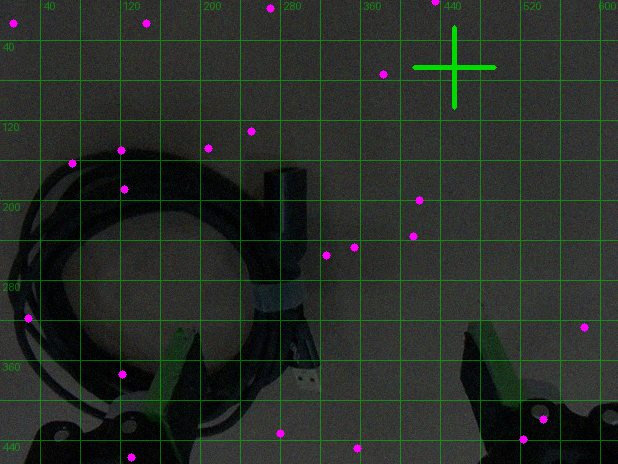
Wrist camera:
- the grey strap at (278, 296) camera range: 165 millimeters
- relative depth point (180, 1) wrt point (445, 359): -57 millimeters
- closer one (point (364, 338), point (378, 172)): point (378, 172)
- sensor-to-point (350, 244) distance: 182 millimeters
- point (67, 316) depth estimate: 188 millimeters
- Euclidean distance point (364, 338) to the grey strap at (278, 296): 54 millimeters
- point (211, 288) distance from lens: 189 millimeters
